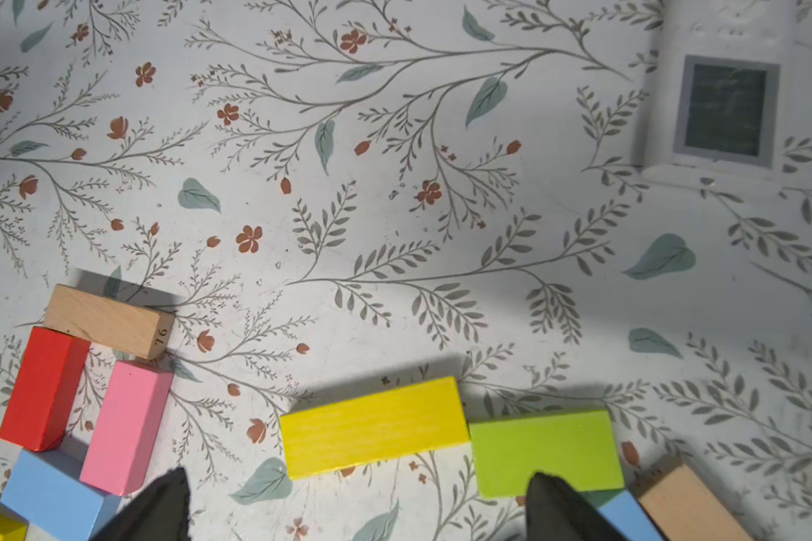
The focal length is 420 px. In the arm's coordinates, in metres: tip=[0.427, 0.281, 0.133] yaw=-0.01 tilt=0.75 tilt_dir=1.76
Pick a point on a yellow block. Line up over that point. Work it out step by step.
Yellow block: pixel (402, 421)
Going straight down, the gripper lands at: (406, 440)
Error right in the image: about -0.001 m
Error up in the image: about 0.008 m
Image right, in the arm's axes = (cos(yaw), sin(yaw)) = (cos(-0.01), sin(-0.01)) = (1.000, -0.010)
Image up, in the arm's axes = (-sin(yaw), cos(yaw)) = (0.010, 1.000)
Move = error right * image right + error up * image up = -0.001 * (1.000, -0.010) + 0.008 * (0.010, 1.000) = (-0.001, 0.008) m
New position = tip + move = (0.427, 0.281) + (-0.001, 0.008) = (0.426, 0.289) m
Distance to move = sqrt((-0.001)^2 + 0.008^2) = 0.008 m
Already lined up (within 0.02 m)? 0.008 < 0.02, so yes
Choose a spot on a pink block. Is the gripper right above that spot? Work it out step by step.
Pink block: pixel (123, 437)
Going straight down, the gripper lands at: (406, 440)
Error right in the image: about -0.151 m
Error up in the image: about -0.002 m
Image right, in the arm's axes = (cos(yaw), sin(yaw)) = (cos(-0.01), sin(-0.01)) = (1.000, -0.010)
Image up, in the arm's axes = (-sin(yaw), cos(yaw)) = (0.010, 1.000)
Move = error right * image right + error up * image up = -0.151 * (1.000, -0.010) + (-0.002) * (0.010, 1.000) = (-0.151, 0.000) m
New position = tip + move = (0.427, 0.281) + (-0.151, 0.000) = (0.276, 0.281) m
Distance to move = sqrt((-0.151)^2 + 0.000^2) = 0.151 m
Lined up (within 0.02 m)? 0.151 >= 0.02, so no
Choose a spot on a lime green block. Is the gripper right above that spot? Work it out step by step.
Lime green block: pixel (563, 445)
Going straight down, the gripper lands at: (406, 440)
Error right in the image: about 0.070 m
Error up in the image: about 0.001 m
Image right, in the arm's axes = (cos(yaw), sin(yaw)) = (cos(-0.01), sin(-0.01)) = (1.000, -0.010)
Image up, in the arm's axes = (-sin(yaw), cos(yaw)) = (0.010, 1.000)
Move = error right * image right + error up * image up = 0.070 * (1.000, -0.010) + 0.001 * (0.010, 1.000) = (0.070, 0.000) m
New position = tip + move = (0.427, 0.281) + (0.070, 0.000) = (0.497, 0.281) m
Distance to move = sqrt(0.070^2 + 0.000^2) = 0.070 m
Lined up (within 0.02 m)? 0.070 >= 0.02, so no
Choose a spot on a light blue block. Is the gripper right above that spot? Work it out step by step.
Light blue block: pixel (69, 509)
Going straight down, the gripper lands at: (406, 440)
Error right in the image: about -0.179 m
Error up in the image: about -0.037 m
Image right, in the arm's axes = (cos(yaw), sin(yaw)) = (cos(-0.01), sin(-0.01)) = (1.000, -0.010)
Image up, in the arm's axes = (-sin(yaw), cos(yaw)) = (0.010, 1.000)
Move = error right * image right + error up * image up = -0.179 * (1.000, -0.010) + (-0.037) * (0.010, 1.000) = (-0.179, -0.035) m
New position = tip + move = (0.427, 0.281) + (-0.179, -0.035) = (0.248, 0.246) m
Distance to move = sqrt((-0.179)^2 + (-0.035)^2) = 0.182 m
Lined up (within 0.02 m)? 0.182 >= 0.02, so no
